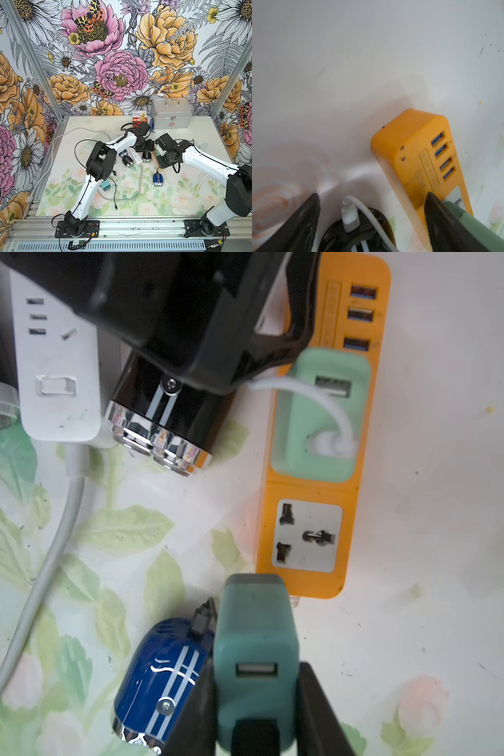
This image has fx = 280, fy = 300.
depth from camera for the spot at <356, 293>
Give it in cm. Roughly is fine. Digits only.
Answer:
14
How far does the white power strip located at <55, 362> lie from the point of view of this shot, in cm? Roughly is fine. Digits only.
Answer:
14
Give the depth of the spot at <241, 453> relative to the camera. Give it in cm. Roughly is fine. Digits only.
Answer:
17
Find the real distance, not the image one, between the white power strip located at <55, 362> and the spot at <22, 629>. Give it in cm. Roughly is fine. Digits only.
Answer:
15
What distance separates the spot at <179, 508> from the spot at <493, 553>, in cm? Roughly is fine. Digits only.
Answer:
21
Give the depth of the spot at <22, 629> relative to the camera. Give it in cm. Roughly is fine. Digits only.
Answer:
18
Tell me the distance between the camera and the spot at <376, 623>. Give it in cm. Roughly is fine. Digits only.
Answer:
19
